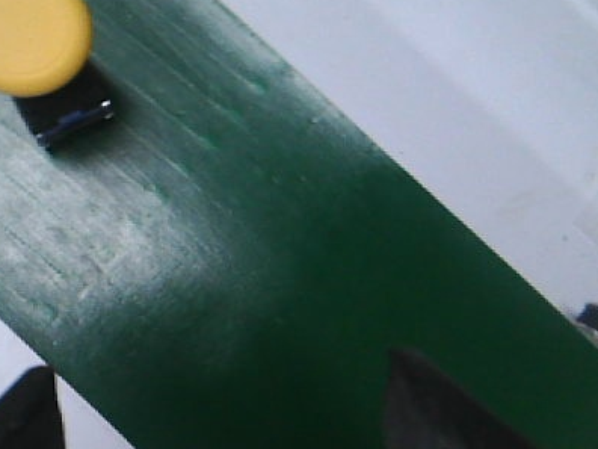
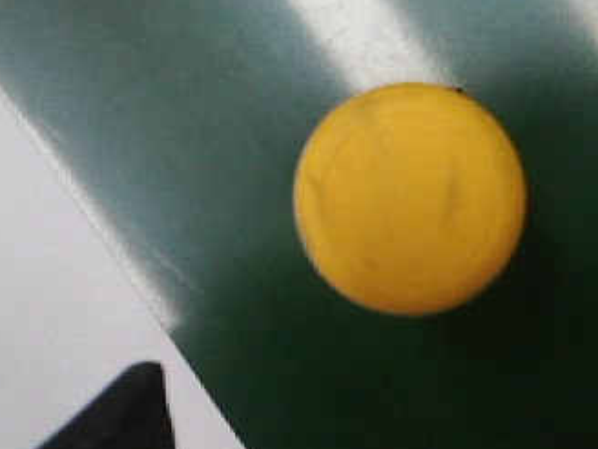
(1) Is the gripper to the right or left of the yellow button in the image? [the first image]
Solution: right
